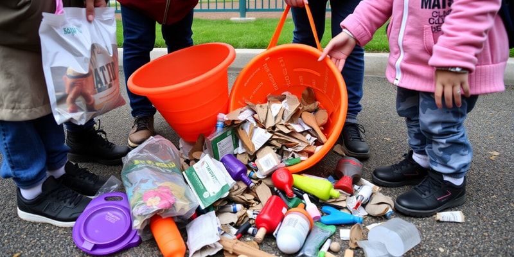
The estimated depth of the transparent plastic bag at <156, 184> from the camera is 4.0 ft.
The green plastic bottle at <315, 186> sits 4.3 ft from the camera.
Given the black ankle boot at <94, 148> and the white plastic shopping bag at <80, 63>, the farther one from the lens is the black ankle boot.
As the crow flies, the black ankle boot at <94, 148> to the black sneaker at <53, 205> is 1.1 ft.
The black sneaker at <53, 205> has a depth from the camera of 4.2 ft.
